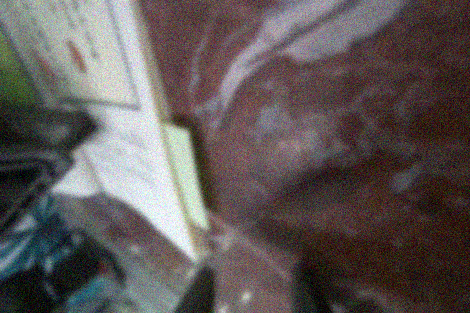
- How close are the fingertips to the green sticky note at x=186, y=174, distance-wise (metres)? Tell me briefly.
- Something like 0.056 m.
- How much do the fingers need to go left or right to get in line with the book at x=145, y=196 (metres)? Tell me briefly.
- Maybe 0.079 m to the left.
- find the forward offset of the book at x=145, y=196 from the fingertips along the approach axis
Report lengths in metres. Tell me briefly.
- 0.069 m ahead.
